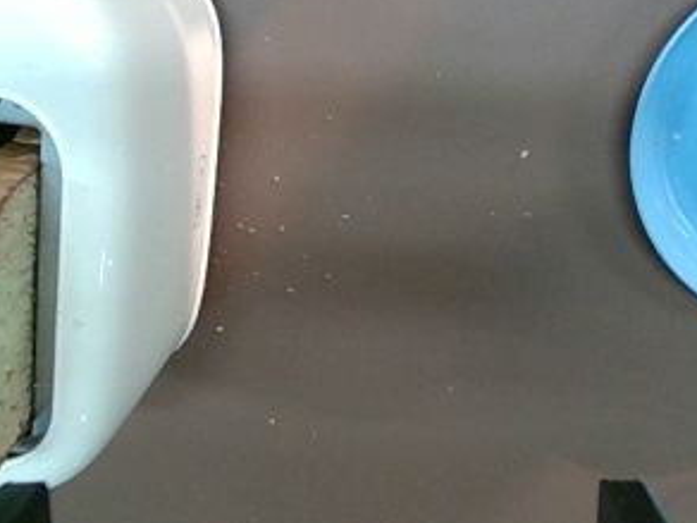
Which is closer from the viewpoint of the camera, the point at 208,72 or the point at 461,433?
the point at 208,72

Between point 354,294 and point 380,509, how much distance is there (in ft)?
0.455

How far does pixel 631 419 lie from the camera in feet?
1.781

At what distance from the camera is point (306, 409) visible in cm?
55.9

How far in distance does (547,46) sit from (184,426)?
0.306 m

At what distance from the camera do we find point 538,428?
1.804 feet

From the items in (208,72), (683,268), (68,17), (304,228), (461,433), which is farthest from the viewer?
(461,433)

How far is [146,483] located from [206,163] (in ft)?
0.720

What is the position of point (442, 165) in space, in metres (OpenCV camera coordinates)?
(0.052, -0.053, 0.502)

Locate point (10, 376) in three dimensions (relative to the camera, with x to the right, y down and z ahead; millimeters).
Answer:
(-126, 42, 359)

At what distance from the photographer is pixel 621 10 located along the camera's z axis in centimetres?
46.5

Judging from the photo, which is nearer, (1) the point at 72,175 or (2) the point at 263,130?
(1) the point at 72,175

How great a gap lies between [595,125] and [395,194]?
115 mm

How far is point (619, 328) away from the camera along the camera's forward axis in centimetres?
52.4

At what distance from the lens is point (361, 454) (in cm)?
56.6

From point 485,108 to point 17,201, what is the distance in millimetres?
252

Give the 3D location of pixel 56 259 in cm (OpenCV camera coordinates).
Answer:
(-11.1, -0.2, 36.0)

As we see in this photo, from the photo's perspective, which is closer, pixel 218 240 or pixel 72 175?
pixel 72 175

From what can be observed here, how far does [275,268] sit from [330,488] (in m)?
0.142

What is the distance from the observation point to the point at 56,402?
1.252ft

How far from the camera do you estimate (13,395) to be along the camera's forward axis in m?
0.364

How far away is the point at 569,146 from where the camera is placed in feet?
1.613

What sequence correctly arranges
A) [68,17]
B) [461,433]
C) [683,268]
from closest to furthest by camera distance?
[68,17] < [683,268] < [461,433]
